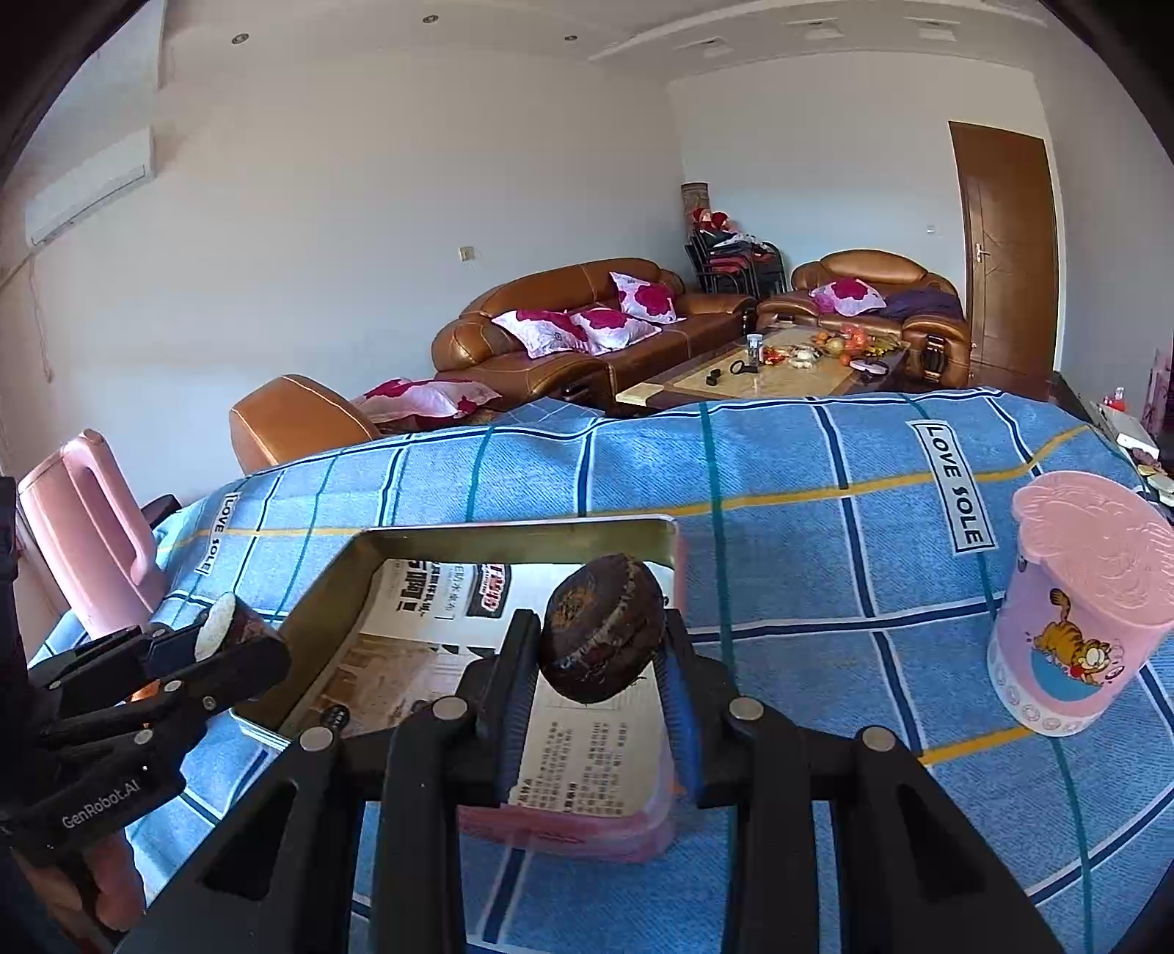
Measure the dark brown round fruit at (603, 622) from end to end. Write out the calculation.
Actual size ≈ 3.8 cm
Opposite edges: (566, 696), (635, 559)
Apparent size = √((635 − 566)² + (696 − 559)²) = 153 px
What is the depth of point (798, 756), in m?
0.061
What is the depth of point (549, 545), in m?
0.247
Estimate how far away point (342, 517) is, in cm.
32.0
